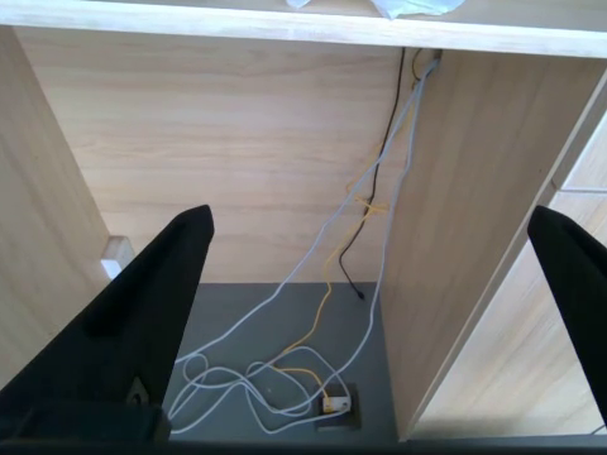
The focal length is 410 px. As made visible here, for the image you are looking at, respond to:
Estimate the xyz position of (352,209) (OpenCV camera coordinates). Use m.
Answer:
(0.126, -0.043, 1.056)

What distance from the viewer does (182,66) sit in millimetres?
823

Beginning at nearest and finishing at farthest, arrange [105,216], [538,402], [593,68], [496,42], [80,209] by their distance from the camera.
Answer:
[496,42]
[593,68]
[538,402]
[80,209]
[105,216]

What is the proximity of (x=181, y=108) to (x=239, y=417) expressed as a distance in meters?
0.72

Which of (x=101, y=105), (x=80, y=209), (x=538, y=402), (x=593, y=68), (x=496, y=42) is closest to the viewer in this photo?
(x=496, y=42)

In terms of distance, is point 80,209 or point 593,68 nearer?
point 593,68

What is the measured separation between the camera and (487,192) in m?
0.53

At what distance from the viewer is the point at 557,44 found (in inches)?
10.93

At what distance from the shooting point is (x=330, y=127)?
89.5 centimetres

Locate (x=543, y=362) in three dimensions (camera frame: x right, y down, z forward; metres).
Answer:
(0.372, 0.209, 0.623)

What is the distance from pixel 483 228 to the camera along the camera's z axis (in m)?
0.54

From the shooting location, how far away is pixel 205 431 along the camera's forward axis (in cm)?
103.4

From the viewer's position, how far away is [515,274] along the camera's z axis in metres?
0.47

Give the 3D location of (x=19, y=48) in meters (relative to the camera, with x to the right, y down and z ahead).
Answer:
(-0.492, -0.313, 0.811)

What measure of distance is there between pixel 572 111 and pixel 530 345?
1.205ft

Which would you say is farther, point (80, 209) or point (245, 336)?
point (245, 336)

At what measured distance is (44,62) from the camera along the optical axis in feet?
2.73

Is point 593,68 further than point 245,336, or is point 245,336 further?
point 245,336

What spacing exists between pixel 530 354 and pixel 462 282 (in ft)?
0.50

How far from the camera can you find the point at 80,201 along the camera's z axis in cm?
100.2

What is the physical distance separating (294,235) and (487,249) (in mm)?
659

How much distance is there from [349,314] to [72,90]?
0.83 m

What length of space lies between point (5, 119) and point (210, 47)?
364mm
